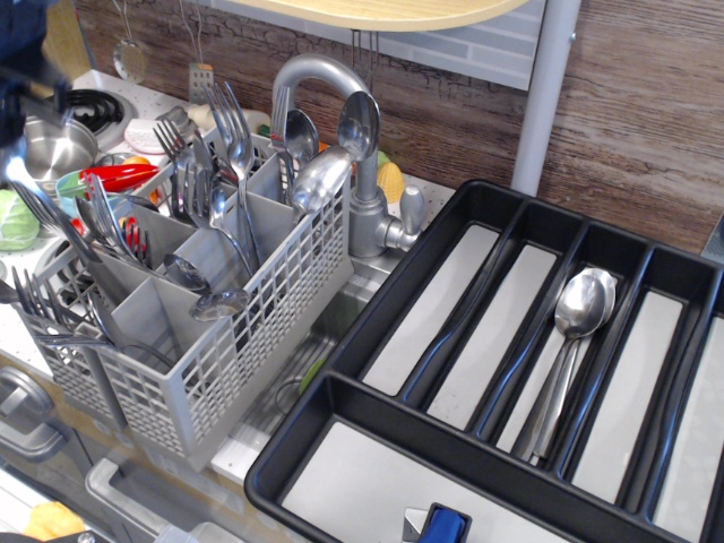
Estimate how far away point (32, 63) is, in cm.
35.2
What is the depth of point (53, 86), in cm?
34.7
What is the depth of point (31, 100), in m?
0.361
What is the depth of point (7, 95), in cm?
35.9
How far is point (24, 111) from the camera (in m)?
0.365
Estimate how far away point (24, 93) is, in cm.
36.2
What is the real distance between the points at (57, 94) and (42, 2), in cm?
5.1
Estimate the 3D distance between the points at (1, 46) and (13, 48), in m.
0.009
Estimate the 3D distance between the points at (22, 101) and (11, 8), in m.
0.046
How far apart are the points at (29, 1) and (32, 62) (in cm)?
3.1
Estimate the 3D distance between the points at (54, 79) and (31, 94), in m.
0.023
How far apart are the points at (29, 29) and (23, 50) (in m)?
0.013
